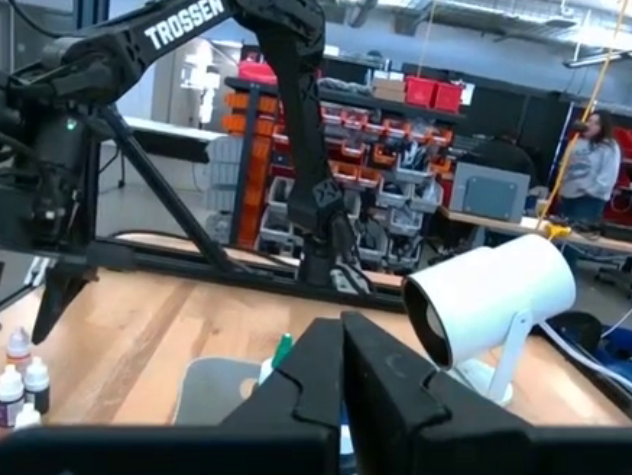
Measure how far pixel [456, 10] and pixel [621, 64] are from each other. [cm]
159.4cm
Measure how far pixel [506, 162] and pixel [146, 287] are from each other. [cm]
210.5cm
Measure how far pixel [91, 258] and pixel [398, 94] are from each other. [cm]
195.4cm
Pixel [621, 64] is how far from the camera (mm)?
4462mm
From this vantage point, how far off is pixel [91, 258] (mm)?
384mm
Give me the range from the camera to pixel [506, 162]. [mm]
2334mm
